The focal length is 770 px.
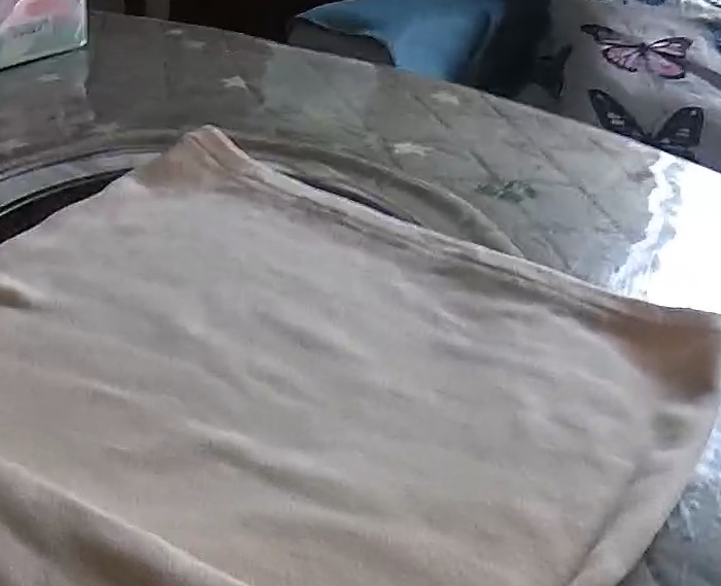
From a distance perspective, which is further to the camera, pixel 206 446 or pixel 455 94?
pixel 455 94

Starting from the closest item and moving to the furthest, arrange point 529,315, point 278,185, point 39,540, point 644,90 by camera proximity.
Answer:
1. point 39,540
2. point 529,315
3. point 278,185
4. point 644,90

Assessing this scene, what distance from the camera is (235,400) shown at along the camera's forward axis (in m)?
0.244

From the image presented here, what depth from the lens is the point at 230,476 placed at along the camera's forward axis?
214 mm

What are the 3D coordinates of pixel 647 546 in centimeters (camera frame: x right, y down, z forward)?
(8.2, 7.0, 19.7)

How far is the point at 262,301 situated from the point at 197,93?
0.857 ft

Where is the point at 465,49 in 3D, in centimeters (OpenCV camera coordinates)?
(21.4, -52.0, 154.7)

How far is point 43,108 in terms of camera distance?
0.469 meters

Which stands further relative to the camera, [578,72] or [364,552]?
[578,72]

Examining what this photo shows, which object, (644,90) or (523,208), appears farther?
(644,90)

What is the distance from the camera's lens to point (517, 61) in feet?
5.534

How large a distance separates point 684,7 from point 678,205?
126.5cm

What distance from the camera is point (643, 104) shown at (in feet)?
4.475

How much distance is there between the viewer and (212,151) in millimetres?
389

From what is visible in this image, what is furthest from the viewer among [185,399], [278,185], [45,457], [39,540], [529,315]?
[278,185]

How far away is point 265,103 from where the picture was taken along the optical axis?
49.7 cm

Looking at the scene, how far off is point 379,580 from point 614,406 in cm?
11.6

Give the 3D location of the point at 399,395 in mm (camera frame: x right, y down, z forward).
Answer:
(13, 34, 254)

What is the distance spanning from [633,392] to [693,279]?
12.7cm

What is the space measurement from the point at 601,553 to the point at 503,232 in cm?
20.4

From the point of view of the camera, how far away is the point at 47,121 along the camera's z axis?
17.73 inches

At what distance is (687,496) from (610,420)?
38 millimetres

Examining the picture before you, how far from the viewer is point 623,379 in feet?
0.883
